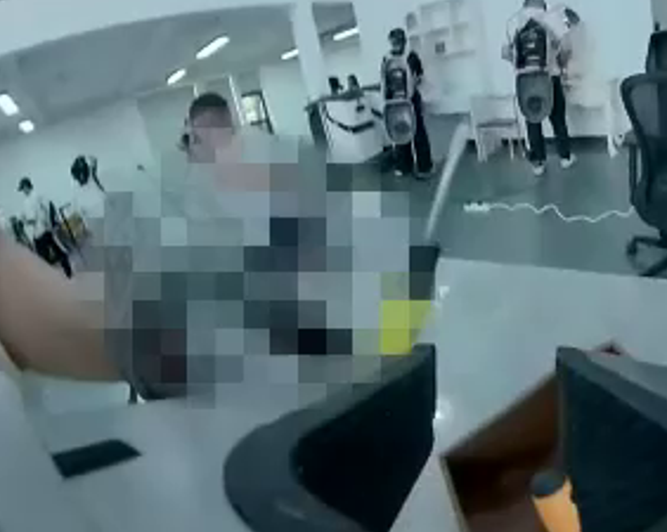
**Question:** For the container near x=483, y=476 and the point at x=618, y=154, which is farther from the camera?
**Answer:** My answer is the point at x=618, y=154.

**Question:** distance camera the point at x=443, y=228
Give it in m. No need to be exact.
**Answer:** 2.64 m.

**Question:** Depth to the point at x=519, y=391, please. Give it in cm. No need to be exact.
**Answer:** That's 44 cm.

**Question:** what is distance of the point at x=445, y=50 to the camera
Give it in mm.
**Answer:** Maybe 3564 mm.

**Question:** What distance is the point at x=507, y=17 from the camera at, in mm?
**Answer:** 2870 mm from the camera.

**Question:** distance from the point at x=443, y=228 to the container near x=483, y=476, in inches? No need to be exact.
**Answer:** Somewhere around 98 in.

